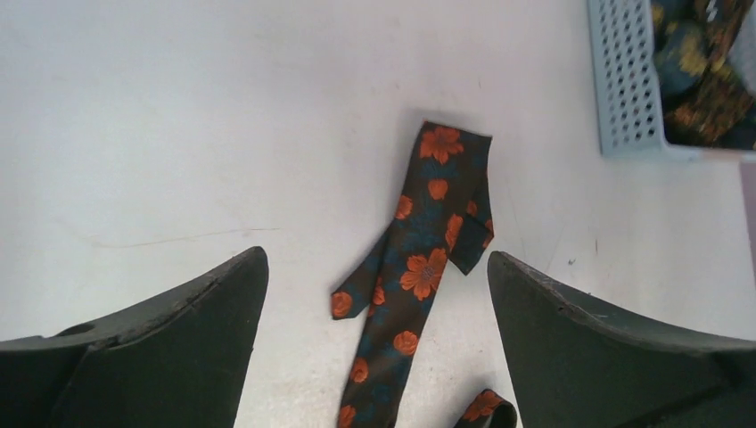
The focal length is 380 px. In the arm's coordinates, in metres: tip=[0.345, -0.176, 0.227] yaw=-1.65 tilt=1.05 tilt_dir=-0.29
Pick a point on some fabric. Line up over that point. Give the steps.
Fabric: pixel (439, 231)
Where the gripper would land: (297, 264)
Error right in the image ≈ 0.129 m
Error up in the image ≈ 0.030 m
Image right, in the arm's axes = (cos(yaw), sin(yaw)) = (cos(-1.65), sin(-1.65)) = (-0.079, -0.997)
Image up, in the arm's axes = (-sin(yaw), cos(yaw)) = (0.997, -0.079)
Move = error right × image right + error up × image up = 0.129 × (-0.079, -0.997) + 0.030 × (0.997, -0.079) = (0.020, -0.131) m
Goal = tip + move = (0.345, -0.176) + (0.020, -0.131) = (0.365, -0.307) m
Length of the move = √(0.020² + (-0.131)²) = 0.133 m
Lined up already (within 0.02 m)? 0.133 ≥ 0.02, so no
